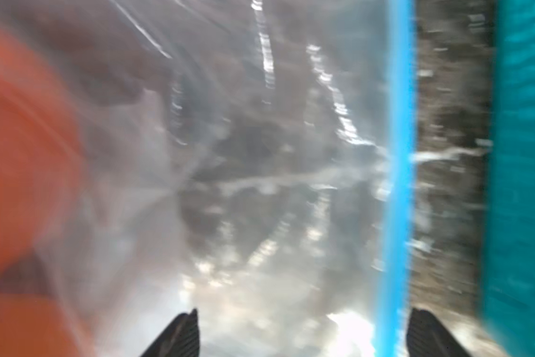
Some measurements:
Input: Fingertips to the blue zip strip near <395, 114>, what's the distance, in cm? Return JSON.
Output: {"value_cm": 12.2}
